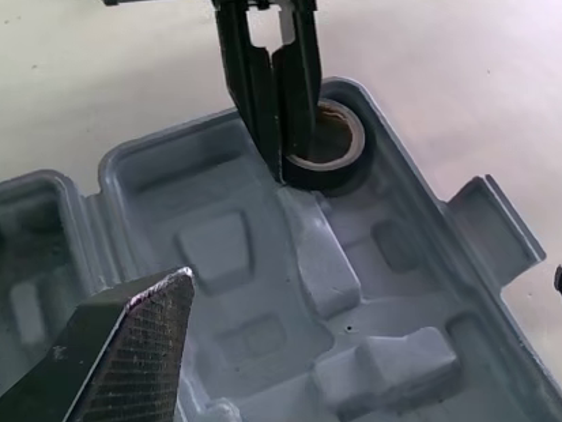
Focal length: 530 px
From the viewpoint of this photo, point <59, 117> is 26.7 centimeters away.
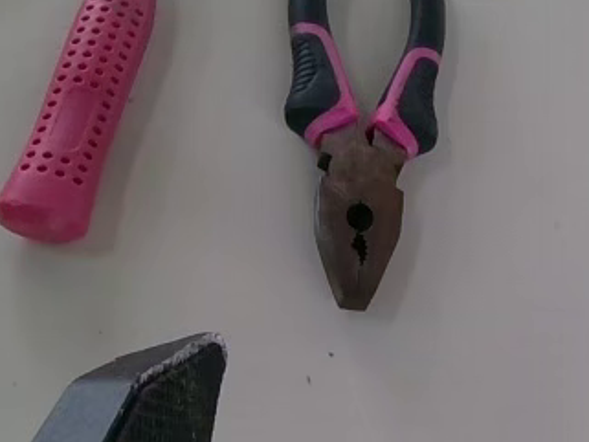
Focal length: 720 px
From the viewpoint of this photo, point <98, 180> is 21.9 centimeters away.
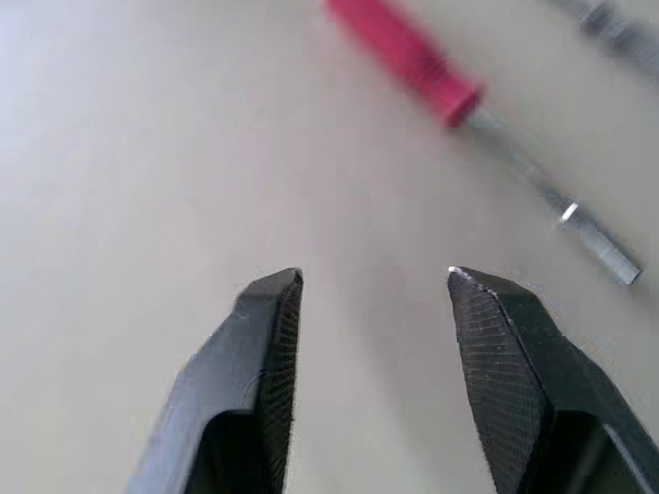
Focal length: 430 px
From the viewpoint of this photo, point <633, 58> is 17.5 centimeters away.
